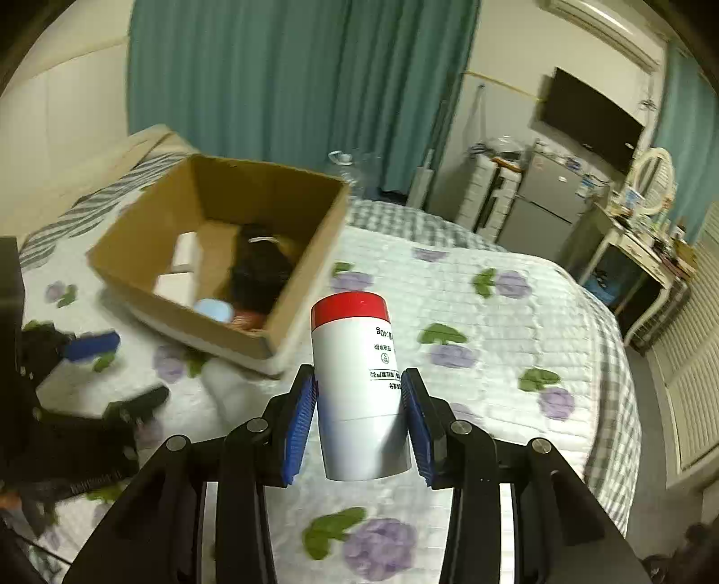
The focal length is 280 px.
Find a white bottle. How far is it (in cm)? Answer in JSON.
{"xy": [363, 426], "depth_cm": 9.0}
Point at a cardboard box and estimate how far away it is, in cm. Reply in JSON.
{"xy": [206, 195], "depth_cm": 31.5}
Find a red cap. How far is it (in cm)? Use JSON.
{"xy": [345, 305], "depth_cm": 10.3}
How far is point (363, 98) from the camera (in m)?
1.690
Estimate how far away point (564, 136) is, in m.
1.186
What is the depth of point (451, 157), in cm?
169.4
